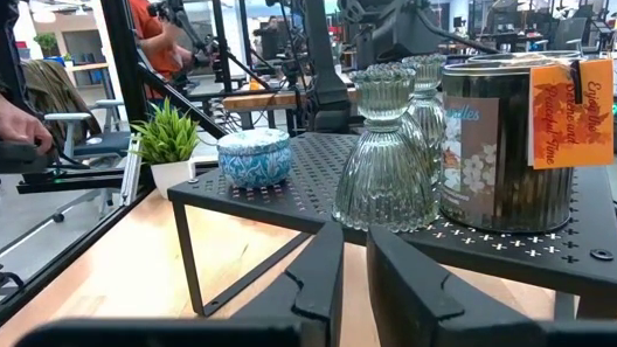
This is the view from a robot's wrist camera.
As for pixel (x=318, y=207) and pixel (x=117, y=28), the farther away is pixel (x=117, y=28).
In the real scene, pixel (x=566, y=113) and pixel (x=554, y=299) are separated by two hundred fifty-five millimetres, point to point.
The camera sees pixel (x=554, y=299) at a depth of three hundred fifty millimetres.
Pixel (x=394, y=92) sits two hundred twenty-nine millimetres from the camera.
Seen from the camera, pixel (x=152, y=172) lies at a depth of seven hundred twenty-three millimetres.
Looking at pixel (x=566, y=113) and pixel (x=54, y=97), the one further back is pixel (x=54, y=97).
